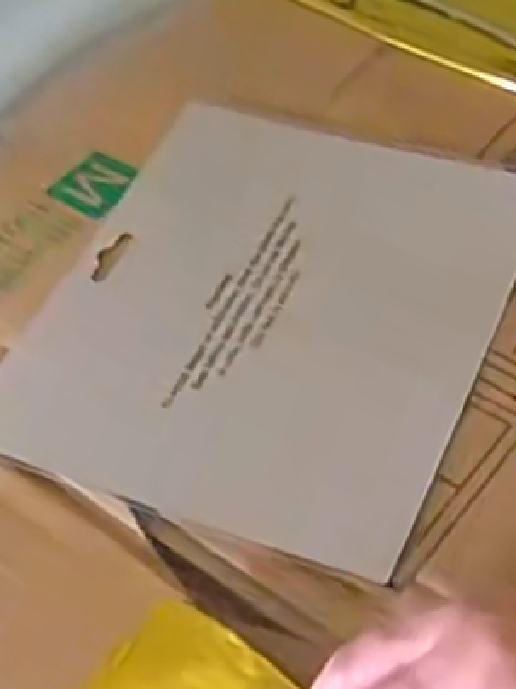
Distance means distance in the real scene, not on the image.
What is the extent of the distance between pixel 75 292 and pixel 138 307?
0.090 feet

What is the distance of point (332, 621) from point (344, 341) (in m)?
0.111

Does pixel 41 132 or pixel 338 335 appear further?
pixel 41 132

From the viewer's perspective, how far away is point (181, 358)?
1.325ft

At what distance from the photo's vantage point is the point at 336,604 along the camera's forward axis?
0.334 m

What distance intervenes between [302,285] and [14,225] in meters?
0.127

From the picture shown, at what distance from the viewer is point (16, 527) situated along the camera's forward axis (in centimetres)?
36.0

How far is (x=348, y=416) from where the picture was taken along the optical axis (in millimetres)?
377

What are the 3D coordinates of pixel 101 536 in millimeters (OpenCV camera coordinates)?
(-52, 64, 355)

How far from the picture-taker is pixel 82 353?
0.410 meters

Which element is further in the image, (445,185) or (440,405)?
(445,185)

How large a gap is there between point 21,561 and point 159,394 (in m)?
0.080

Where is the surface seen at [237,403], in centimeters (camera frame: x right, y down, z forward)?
(-0.7, 2.1, 38.8)

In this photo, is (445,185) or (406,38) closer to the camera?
(445,185)

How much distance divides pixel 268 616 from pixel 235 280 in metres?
0.143

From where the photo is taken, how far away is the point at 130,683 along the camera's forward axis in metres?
0.310

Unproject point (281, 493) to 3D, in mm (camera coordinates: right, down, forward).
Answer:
(8, 50, 359)

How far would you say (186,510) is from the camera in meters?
0.362

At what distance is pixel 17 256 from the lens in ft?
1.463

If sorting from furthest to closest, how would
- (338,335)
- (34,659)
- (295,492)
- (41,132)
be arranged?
(41,132) → (338,335) → (295,492) → (34,659)

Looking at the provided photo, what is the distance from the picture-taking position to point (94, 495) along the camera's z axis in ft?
1.206

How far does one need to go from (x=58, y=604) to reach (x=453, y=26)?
0.328 m

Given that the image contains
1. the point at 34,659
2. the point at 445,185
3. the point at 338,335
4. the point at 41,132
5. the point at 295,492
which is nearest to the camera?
the point at 34,659
